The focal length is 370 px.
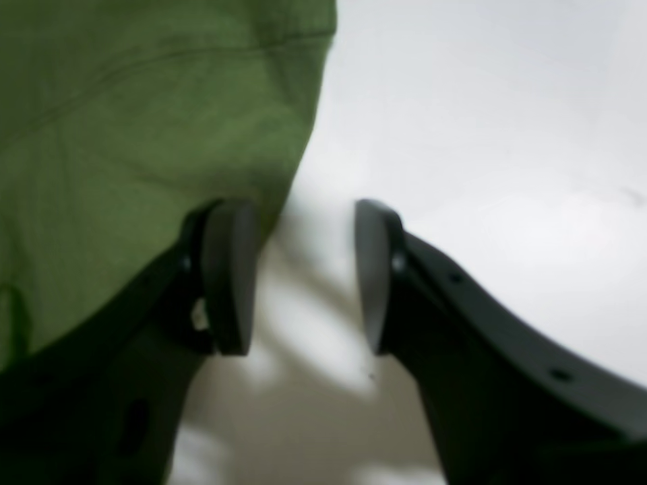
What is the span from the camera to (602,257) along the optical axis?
4.27 inches

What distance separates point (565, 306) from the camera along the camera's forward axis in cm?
11.2

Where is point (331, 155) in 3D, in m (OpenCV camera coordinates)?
(0.003, -0.030, 0.127)

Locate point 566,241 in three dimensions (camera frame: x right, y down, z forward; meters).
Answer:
(0.070, 0.000, 0.111)

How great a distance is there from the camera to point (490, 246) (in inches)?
4.57

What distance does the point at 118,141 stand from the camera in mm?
151

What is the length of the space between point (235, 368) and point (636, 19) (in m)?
0.167

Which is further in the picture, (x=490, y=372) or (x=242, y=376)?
(x=242, y=376)

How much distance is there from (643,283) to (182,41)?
172 millimetres

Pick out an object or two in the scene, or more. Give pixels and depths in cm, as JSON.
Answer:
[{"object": "sleeve", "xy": [74, 135], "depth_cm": 15.8}]

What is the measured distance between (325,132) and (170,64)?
0.232ft

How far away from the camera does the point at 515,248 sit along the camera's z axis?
0.375 ft

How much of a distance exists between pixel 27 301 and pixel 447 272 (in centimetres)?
18.7

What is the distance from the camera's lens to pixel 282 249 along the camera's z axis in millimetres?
134

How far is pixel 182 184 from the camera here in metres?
0.145

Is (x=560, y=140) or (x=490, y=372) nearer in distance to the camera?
(x=490, y=372)

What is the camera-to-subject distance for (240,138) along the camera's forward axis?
13.6 centimetres

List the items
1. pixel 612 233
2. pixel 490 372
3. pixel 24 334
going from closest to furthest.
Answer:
1. pixel 490 372
2. pixel 612 233
3. pixel 24 334
